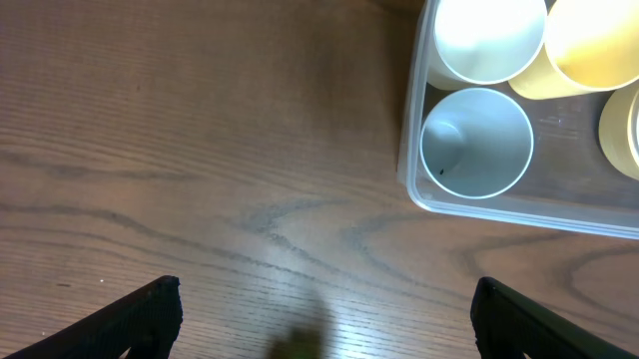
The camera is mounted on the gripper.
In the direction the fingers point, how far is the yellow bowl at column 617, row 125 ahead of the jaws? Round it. 19 centimeters
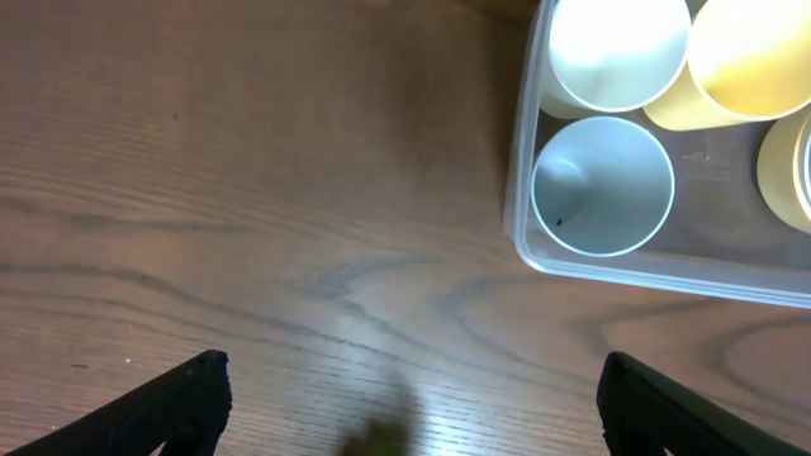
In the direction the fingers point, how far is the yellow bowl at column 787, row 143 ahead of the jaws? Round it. 20 centimeters
